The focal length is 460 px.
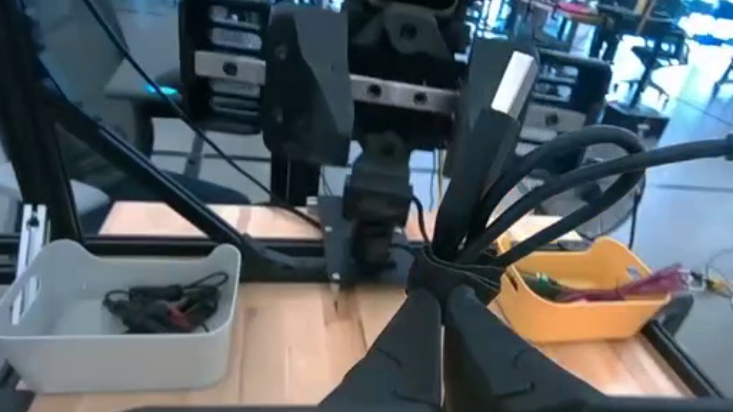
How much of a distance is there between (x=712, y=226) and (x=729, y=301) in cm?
84.8

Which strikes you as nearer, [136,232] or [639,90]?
[136,232]

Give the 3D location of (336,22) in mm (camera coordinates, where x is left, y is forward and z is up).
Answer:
(11, 178, 69)

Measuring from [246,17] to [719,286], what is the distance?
2731 mm

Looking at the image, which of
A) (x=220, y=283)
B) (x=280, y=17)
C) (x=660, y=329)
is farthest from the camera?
(x=660, y=329)

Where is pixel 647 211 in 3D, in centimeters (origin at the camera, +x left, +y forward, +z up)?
(-180.0, 283.9, -3.1)

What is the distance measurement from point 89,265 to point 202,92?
386 mm

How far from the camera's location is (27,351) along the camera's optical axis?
1.273 ft

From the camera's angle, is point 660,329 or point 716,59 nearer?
point 660,329

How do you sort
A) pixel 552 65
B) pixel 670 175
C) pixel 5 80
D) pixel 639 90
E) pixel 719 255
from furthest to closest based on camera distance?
pixel 639 90 → pixel 670 175 → pixel 719 255 → pixel 5 80 → pixel 552 65

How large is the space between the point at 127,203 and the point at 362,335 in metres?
0.411

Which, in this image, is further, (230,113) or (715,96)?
(715,96)

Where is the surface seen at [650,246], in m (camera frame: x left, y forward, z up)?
(-1.582, 2.460, -0.225)

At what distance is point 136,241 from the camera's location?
595 mm

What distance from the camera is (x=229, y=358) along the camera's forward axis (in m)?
0.483

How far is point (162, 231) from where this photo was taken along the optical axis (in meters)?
0.648

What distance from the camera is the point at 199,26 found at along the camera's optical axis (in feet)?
0.664

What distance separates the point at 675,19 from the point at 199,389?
4.699 metres

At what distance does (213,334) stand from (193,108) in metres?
0.263

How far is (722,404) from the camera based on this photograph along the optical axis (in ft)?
0.112

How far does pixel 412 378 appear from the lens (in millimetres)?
62

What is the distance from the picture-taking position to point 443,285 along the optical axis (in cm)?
11.8

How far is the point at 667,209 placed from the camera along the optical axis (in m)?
2.888
